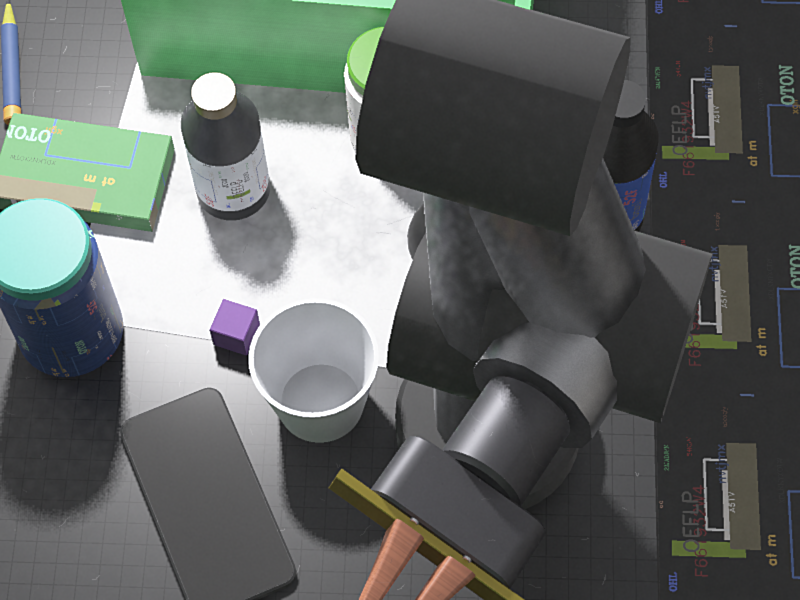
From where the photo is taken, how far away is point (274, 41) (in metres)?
1.429

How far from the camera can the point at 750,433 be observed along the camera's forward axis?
2361 millimetres

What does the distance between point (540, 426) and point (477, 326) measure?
0.097 m

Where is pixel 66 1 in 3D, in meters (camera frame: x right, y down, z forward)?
(-0.267, -0.239, 1.528)

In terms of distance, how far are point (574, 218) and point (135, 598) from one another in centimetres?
53.3

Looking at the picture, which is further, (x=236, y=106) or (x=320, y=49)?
(x=320, y=49)

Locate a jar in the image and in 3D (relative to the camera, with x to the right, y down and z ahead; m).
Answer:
(56, 289), at (-0.228, -0.007, 1.264)

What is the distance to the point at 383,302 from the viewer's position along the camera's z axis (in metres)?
1.403

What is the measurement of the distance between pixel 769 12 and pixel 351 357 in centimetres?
145.7

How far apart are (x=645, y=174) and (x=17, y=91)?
0.495 m

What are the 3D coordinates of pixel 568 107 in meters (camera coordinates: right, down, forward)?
(0.077, -0.088, 0.875)

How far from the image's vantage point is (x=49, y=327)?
4.268ft

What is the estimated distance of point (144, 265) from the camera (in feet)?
4.663

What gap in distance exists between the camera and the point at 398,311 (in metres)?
1.157

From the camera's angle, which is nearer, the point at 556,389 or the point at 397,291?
the point at 556,389

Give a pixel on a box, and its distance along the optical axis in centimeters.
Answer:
(86, 169), 143.4 centimeters

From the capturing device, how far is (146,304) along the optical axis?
4.616 feet

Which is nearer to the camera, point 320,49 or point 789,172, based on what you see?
point 320,49

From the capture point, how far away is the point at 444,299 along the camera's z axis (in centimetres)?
109.3
